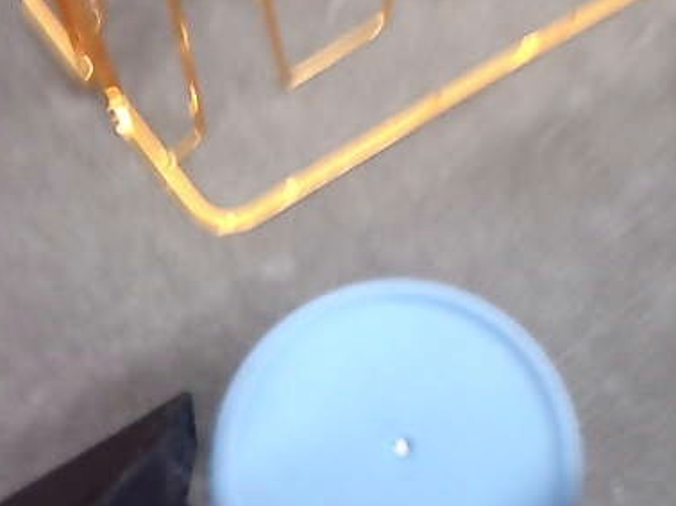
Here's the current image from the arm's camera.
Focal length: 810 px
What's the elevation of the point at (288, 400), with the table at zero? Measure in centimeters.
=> 10.8 centimeters.
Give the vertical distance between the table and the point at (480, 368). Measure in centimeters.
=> 10.8 centimeters.
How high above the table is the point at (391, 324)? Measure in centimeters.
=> 10.8 centimeters.
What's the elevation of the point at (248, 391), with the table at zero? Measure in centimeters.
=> 10.9 centimeters.
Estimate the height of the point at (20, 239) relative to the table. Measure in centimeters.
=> 0.0 centimeters.
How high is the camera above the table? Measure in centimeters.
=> 23.6 centimeters.
